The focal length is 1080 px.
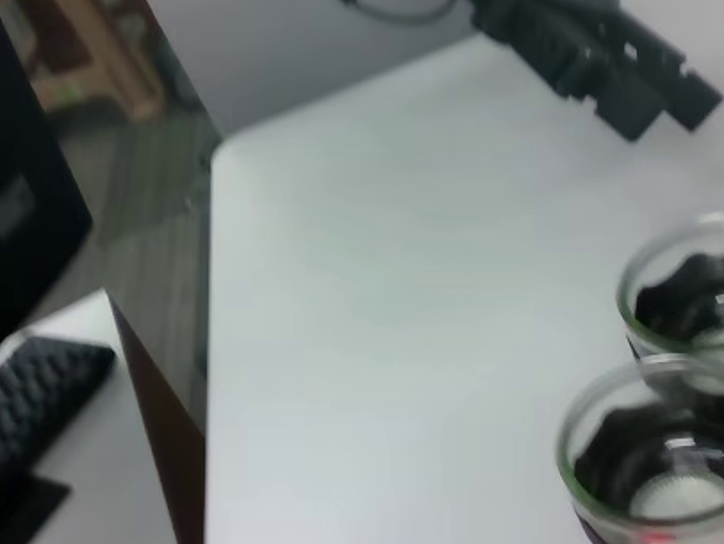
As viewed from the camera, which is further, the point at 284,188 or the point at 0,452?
the point at 0,452

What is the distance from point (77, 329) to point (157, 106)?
153.2 centimetres

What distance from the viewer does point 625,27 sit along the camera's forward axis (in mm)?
497

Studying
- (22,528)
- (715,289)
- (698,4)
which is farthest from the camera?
(22,528)

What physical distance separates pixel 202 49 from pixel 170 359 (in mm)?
1064

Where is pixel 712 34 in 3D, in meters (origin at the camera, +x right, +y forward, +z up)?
(0.200, 0.634, 0.136)

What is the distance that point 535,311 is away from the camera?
1.707 feet

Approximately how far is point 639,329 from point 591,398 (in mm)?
33

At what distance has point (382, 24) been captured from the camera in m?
0.77

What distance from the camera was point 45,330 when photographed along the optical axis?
1006 mm

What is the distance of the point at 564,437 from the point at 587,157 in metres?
0.23

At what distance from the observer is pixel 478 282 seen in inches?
21.70

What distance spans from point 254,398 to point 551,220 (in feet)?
0.59

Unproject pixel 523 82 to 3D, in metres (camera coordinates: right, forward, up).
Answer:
(0.099, 0.674, 0.117)

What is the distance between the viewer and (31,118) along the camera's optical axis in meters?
0.85

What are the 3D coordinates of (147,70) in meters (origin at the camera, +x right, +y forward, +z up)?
(-0.483, 2.424, 0.454)

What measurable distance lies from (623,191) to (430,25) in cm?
26.2

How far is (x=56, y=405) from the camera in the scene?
0.88 meters

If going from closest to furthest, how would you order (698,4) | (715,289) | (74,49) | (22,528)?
(715,289), (698,4), (22,528), (74,49)

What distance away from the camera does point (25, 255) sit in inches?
34.07

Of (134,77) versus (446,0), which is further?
(134,77)

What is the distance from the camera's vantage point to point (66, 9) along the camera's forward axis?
2.33 meters

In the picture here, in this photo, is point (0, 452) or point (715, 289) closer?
point (715, 289)
